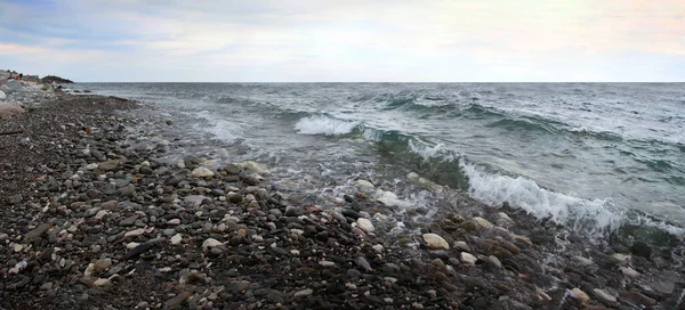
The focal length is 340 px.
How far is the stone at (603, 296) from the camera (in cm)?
326.4
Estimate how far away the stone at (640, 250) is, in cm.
414.1
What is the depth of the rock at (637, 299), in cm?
325.7
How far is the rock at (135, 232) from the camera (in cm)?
357.6
